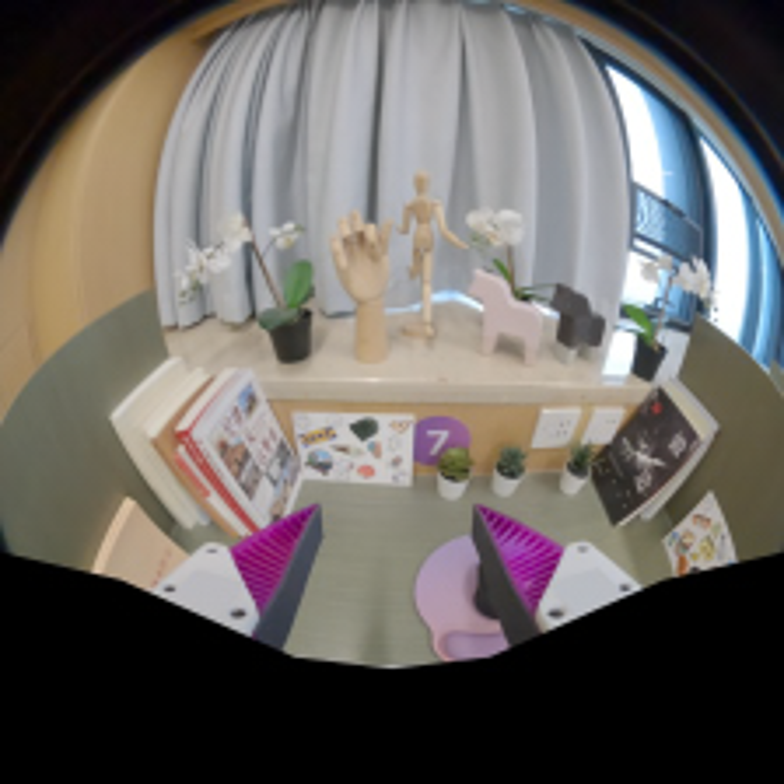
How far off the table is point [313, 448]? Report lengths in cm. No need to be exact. 8cm
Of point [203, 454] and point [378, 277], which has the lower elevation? Point [203, 454]
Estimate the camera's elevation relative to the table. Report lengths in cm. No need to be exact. 46cm
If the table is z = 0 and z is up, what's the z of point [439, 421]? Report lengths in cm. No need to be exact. 14cm
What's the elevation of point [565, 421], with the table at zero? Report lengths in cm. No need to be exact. 14cm
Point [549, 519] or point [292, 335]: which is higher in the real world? Point [292, 335]
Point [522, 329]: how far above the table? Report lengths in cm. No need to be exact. 28cm
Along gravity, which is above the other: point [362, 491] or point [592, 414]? Point [592, 414]
